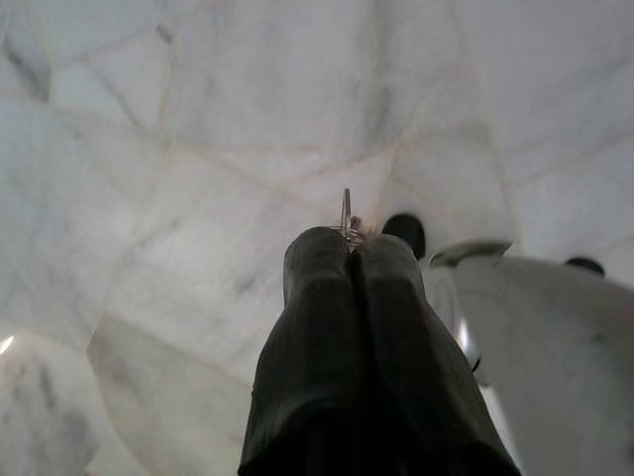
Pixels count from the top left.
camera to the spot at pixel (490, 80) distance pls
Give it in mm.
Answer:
About 591 mm.
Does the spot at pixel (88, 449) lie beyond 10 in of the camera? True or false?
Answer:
True.
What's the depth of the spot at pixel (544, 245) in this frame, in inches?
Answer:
About 23.9 in.
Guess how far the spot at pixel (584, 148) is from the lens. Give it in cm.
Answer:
About 59.1 cm.
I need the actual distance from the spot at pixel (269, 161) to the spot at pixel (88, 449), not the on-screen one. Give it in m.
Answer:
About 0.620 m.
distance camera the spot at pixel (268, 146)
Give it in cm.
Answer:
About 62.8 cm.
